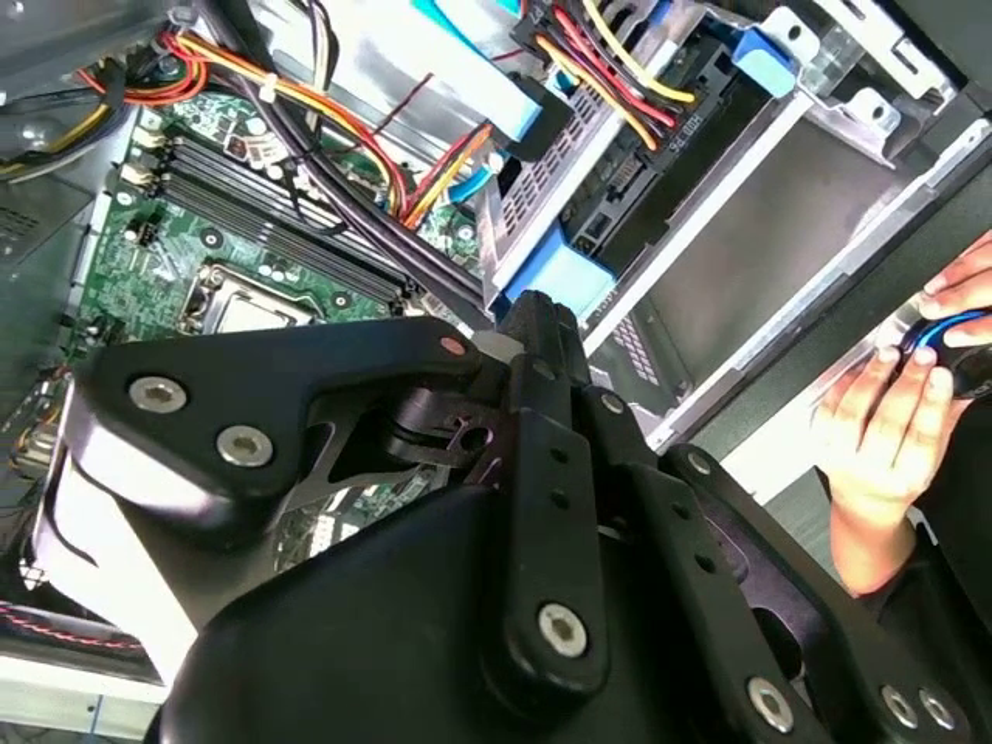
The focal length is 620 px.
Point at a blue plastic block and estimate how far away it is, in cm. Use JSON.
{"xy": [555, 270], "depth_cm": 19.4}
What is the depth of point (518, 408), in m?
0.10
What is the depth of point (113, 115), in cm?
27.8
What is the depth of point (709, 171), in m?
0.18
